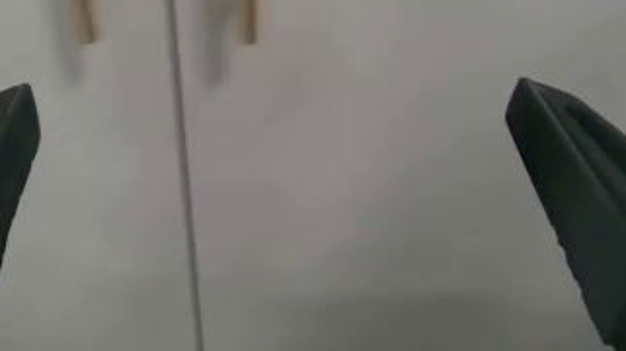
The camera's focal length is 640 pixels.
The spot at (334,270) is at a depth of 49.9 cm.
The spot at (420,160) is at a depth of 41.9 cm.
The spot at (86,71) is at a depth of 33.5 cm.
